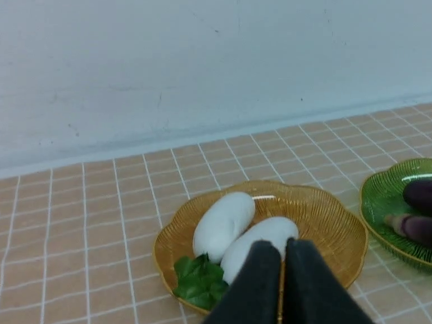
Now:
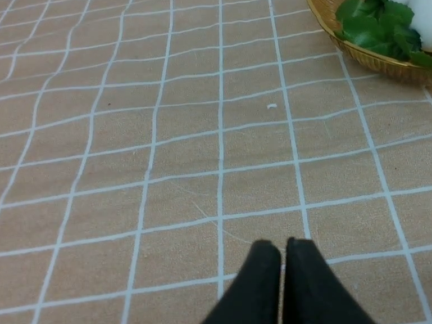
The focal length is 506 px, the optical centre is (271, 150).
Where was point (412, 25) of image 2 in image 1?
[222, 279]
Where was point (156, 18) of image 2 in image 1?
[32, 264]
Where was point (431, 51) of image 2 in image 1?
hidden
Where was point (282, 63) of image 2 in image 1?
[136, 305]
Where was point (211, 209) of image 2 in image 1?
out of view
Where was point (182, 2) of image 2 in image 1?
[54, 247]
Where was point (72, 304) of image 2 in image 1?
out of view
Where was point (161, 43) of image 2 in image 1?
[37, 289]
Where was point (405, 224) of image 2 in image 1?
out of view
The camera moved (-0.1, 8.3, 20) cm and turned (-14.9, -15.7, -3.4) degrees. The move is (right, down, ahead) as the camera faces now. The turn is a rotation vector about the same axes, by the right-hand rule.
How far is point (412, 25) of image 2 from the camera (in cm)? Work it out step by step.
In image 1: (222, 279)
Lens distortion: small
Without the rotation = (222, 279) rotated by (14.9, 15.7, 3.4) degrees = (358, 146)
Parallax in y = 146 − 25 = 121 px
Pixels from centre = 146 − 150 = -4 px
Depth = (focal length × move down − pixels from centre × move ahead) / parallax = (506 × 8.3 − (-4) × 20) / 121 = (4199.8 − (-80)) / 121 = 4279.8 / 121 = 35.4 cm
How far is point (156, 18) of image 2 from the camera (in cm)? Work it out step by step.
In image 1: (32, 264)
Lens distortion: small
Without the rotation = (32, 264) rotated by (14.9, 15.7, 3.4) degrees = (187, 117)
Parallax in y = 117 − 18 = 99 px
Pixels from centre = 117 − 150 = -33 px
Depth = (focal length × move down − pixels from centre × move ahead) / parallax = (506 × 8.3 − (-33) × 20) / 99 = (4199.8 − (-660)) / 99 = 4859.8 / 99 = 49.1 cm
